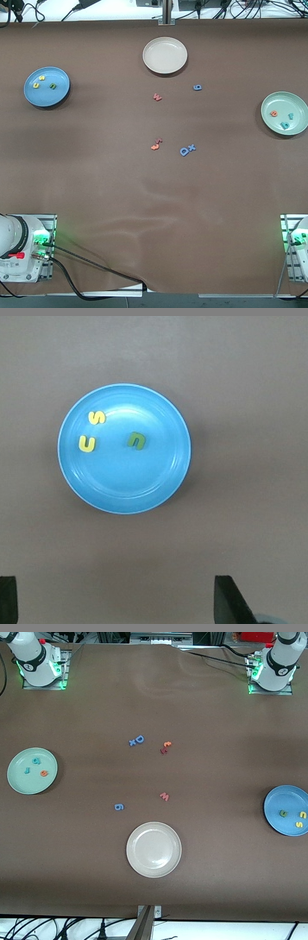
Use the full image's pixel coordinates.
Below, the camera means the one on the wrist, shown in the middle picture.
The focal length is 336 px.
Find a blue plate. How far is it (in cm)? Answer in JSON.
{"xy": [119, 486], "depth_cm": 52.5}
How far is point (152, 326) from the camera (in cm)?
48.3
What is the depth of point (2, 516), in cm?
54.4
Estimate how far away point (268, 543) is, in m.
0.555
